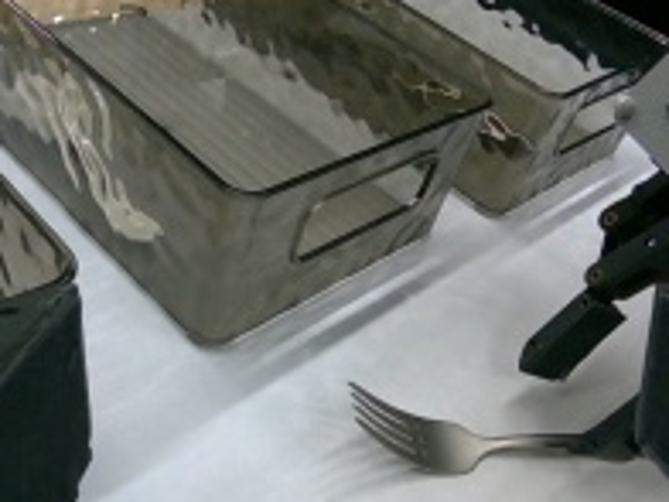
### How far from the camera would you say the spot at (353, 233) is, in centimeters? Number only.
30.5

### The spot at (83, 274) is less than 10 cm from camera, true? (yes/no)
No.

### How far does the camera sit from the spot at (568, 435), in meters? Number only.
0.288

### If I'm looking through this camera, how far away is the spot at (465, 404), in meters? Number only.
0.293

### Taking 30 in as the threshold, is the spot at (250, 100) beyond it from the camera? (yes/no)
No.

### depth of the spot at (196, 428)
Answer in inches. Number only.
9.9

